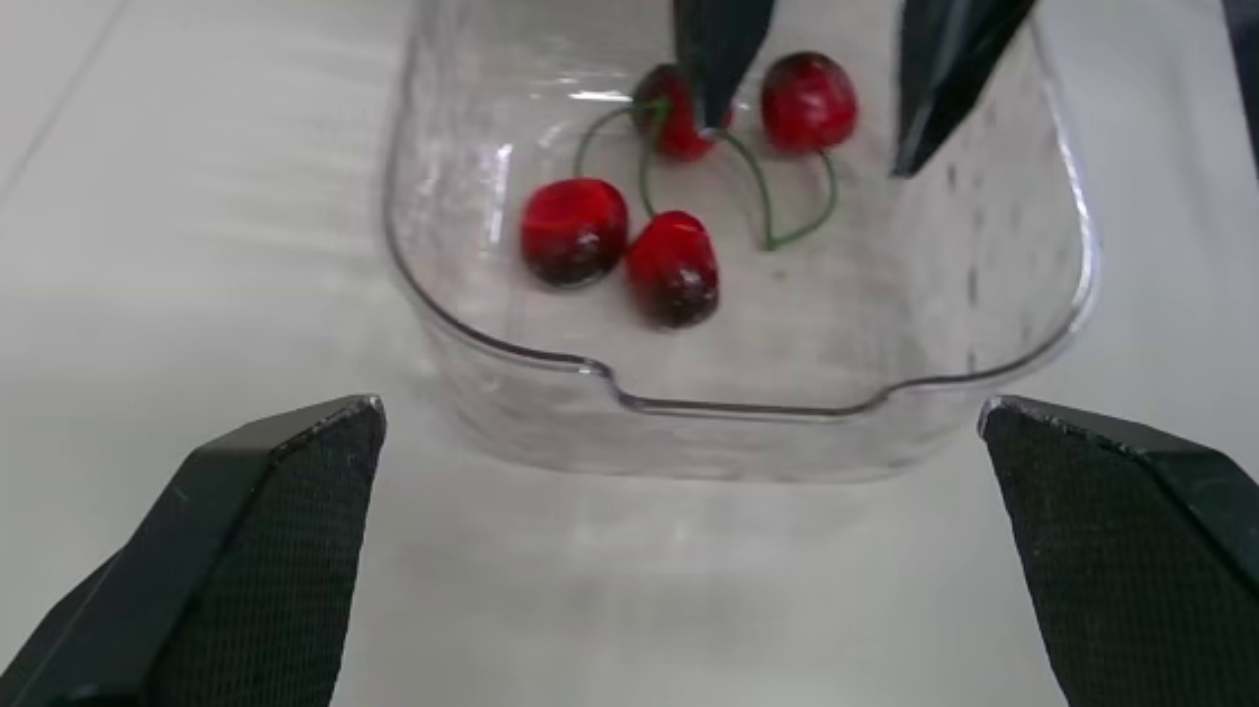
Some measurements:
[INFO] required jaw opening for the cherry at (573, 218): 1.2 inches
[INFO] viewer distance to the bowl at (858, 342): 10.2 inches
